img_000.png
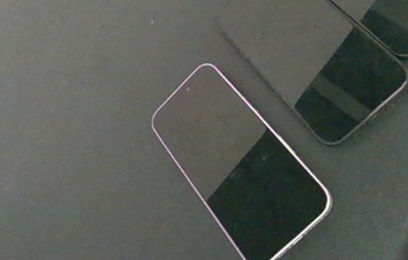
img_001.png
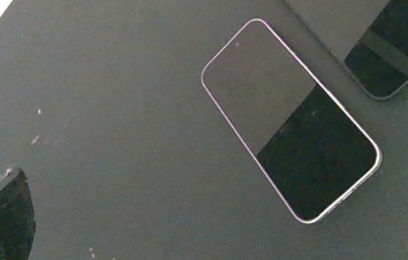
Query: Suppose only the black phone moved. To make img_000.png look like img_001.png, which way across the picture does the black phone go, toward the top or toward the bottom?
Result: toward the top
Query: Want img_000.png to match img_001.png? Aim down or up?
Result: down
